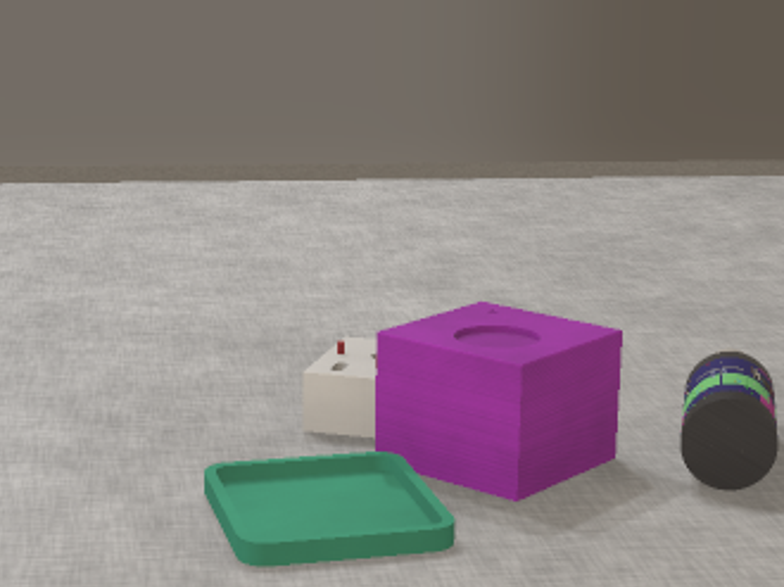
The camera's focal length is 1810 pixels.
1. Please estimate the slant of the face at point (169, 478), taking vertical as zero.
90°.
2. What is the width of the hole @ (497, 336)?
4 cm.
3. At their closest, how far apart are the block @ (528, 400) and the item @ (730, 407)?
3 cm.
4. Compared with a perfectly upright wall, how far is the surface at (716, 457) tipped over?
0°.
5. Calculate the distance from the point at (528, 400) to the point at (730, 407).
10 cm.
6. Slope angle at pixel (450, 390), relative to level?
90°.
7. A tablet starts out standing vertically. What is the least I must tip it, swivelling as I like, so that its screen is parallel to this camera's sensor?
14°.
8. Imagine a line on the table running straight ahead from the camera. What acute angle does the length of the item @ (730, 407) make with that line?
10°.
